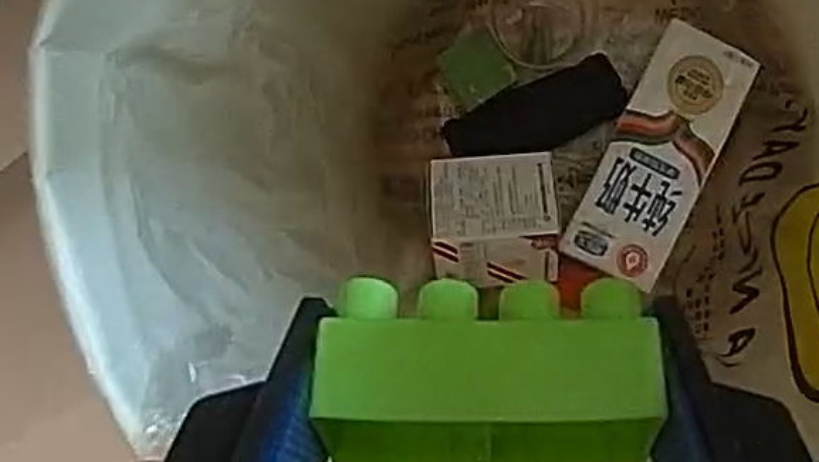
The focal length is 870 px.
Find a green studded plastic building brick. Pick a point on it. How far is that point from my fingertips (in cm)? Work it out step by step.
Where the fingertips would meet: at (494, 337), depth ≈ 13.1 cm
Green studded plastic building brick: at (435, 387), depth ≈ 10.0 cm
Ahead = object depth - fingertip depth = 10.0 - 13.1 = -3.1 cm
Right of the fingertips ≈ -0.7 cm
Down from the fingertips ≈ -0.2 cm
Distance = √(ahead² + right² + down²) = √((-3.1)² + (-0.7)² + (-0.2)²) = 3.2 cm
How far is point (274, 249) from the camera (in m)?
0.234
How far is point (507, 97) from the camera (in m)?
0.409
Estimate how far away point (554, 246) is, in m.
0.384
